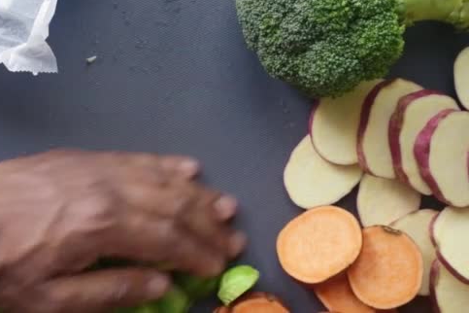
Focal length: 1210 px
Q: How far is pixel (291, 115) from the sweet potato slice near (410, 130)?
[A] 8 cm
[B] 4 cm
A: [A]
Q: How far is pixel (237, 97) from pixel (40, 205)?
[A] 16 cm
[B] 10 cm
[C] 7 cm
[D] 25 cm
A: [A]
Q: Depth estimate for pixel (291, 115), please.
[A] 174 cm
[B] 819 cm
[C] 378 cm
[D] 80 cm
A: [D]
